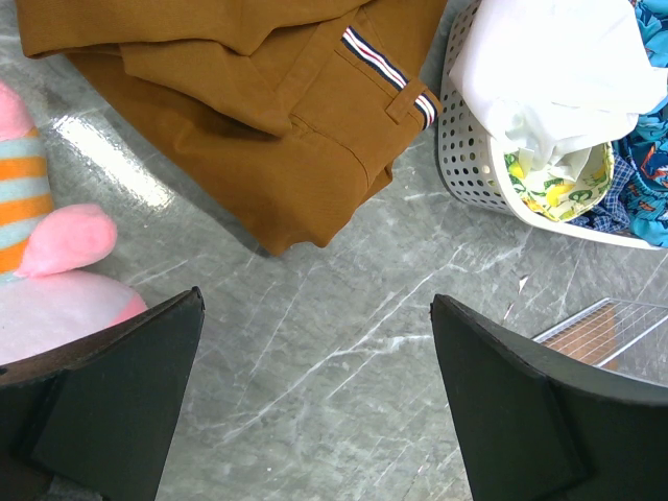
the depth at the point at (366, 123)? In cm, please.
approx. 26.6 centimetres
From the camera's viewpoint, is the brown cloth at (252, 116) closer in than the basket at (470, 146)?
yes
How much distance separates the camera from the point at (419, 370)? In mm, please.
approx. 389 millimetres
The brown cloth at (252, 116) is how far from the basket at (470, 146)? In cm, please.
approx. 19.7 centimetres
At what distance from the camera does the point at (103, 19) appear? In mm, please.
approx. 170 millimetres
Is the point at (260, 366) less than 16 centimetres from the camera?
no
